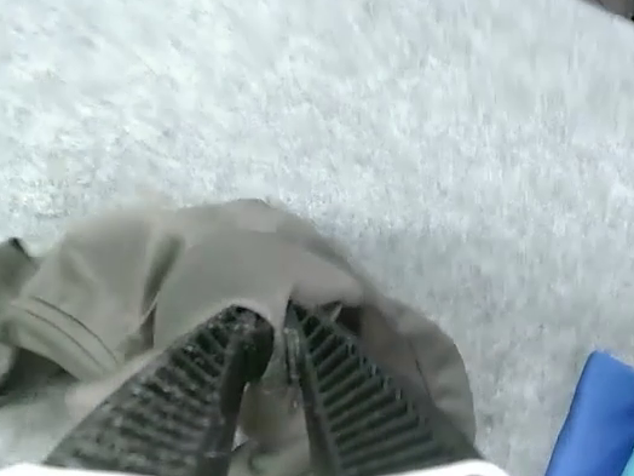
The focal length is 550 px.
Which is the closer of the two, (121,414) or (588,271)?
(121,414)

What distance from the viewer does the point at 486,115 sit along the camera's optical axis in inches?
12.61

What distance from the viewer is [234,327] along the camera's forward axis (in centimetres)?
11.8

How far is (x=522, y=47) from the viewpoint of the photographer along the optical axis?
32.5 centimetres

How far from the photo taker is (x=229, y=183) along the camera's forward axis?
1.046 feet

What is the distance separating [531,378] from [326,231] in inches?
5.31

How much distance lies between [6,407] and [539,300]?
0.957 ft

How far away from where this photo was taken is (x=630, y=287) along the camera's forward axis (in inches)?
11.96

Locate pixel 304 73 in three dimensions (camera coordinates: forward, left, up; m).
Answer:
(0.328, 0.008, 0.099)

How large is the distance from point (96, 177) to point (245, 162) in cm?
8.8

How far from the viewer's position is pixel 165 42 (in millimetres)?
334

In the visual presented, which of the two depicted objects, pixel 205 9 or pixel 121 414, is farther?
pixel 205 9

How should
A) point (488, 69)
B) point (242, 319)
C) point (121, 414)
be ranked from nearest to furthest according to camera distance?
point (121, 414), point (242, 319), point (488, 69)

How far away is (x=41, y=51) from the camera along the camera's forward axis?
335mm

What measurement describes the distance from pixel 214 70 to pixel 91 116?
0.08m

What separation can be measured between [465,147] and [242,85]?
0.14 m

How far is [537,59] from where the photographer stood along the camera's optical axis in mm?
324

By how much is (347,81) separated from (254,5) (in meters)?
0.08

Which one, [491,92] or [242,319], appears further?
[491,92]

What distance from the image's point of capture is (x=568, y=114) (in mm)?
319

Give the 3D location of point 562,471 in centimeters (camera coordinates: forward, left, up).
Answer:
(28.0, -12.3, -11.7)

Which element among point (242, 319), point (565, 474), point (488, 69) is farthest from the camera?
point (488, 69)

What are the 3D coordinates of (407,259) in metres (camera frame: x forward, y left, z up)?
(0.309, -0.051, -0.012)
